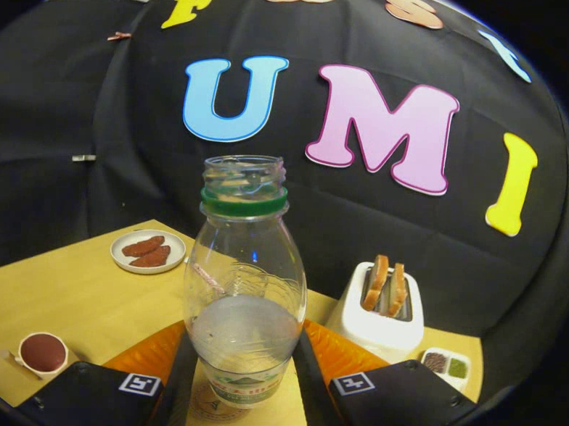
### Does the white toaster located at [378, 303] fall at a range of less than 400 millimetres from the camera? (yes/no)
Yes

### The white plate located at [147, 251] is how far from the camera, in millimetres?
530 millimetres

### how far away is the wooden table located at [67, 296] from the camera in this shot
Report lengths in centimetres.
29.9 centimetres

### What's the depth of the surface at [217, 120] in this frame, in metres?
0.593 metres

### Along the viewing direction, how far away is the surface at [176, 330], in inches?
4.4 inches

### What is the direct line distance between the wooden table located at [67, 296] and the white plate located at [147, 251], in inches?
10.1 inches

